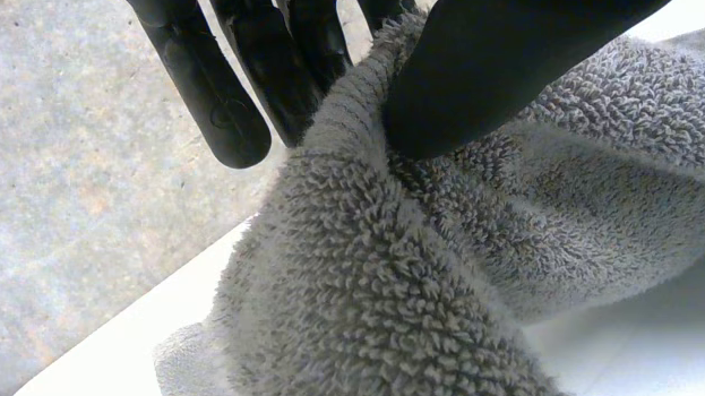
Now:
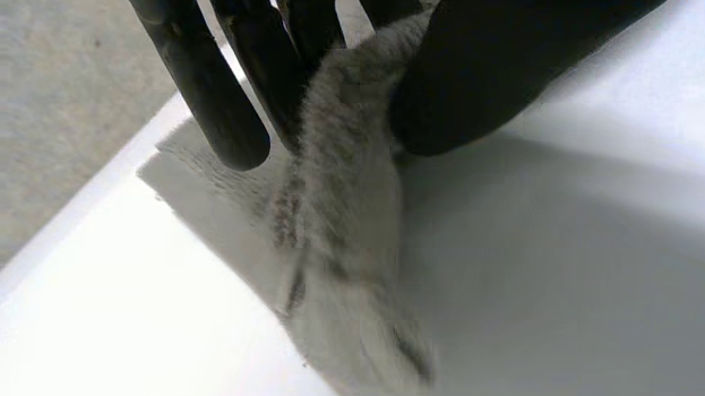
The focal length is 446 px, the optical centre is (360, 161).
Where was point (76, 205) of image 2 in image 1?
[136, 319]
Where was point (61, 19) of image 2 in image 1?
[161, 164]
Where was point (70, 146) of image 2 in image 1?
[140, 262]
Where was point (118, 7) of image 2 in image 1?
[205, 158]
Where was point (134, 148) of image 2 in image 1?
[191, 276]
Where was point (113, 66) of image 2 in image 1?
[190, 202]
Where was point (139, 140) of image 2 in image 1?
[197, 269]
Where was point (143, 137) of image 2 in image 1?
[200, 266]
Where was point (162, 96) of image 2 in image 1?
[222, 230]
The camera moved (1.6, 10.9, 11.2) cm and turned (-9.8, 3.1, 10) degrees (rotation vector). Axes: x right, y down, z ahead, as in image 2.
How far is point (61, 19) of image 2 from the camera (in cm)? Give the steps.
Same point in image 1: (161, 164)
Lens distortion: small
Corrected for the turn = (161, 164) rotated by (9.8, -3.1, -10) degrees = (127, 125)
Shift in y = 125 − 19 = 106 px
Pixels from centre = 125 − 161 = -36 px
Depth = (focal length × move down − pixels from centre × move ahead) ÷ shift = (446 × 10.9 − (-36) × 11.2) ÷ 106 = (4861.4 − (-403.2)) ÷ 106 = 5264.6 ÷ 106 = 49.7 cm
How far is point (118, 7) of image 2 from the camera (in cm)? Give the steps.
Same point in image 1: (205, 158)
Lens distortion: small
Corrected for the turn = (205, 158) rotated by (9.8, -3.1, -10) degrees = (171, 111)
Shift in y = 111 − 7 = 104 px
Pixels from centre = 111 − 161 = -50 px
Depth = (focal length × move down − pixels from centre × move ahead) ÷ shift = (446 × 10.9 − (-50) × 11.2) ÷ 104 = (4861.4 − (-560)) ÷ 104 = 5421.4 ÷ 104 = 52.1 cm
